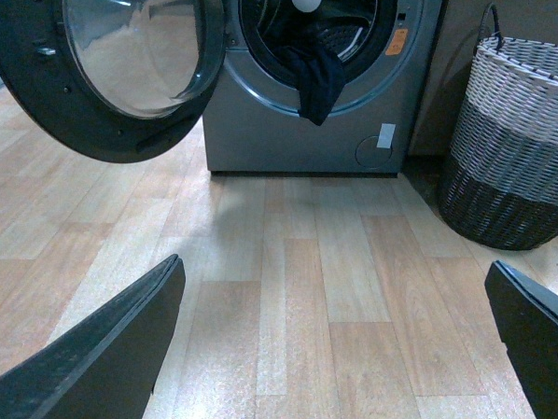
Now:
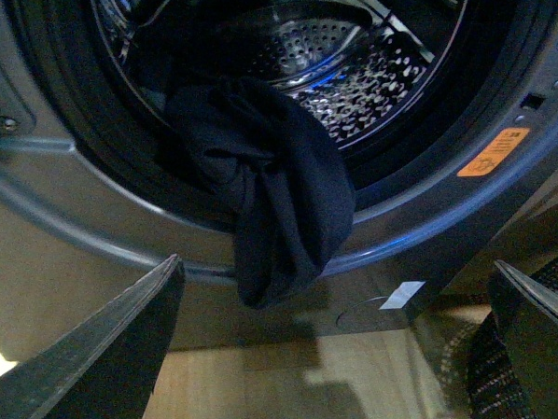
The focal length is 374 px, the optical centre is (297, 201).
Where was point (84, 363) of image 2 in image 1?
on the gripper
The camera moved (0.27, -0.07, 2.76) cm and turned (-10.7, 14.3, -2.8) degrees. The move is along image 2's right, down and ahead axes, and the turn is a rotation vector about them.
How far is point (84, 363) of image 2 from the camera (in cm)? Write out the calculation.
Match in image 1: it moves with the camera, so can't triangulate
Estimated depth ~ 6.3 cm
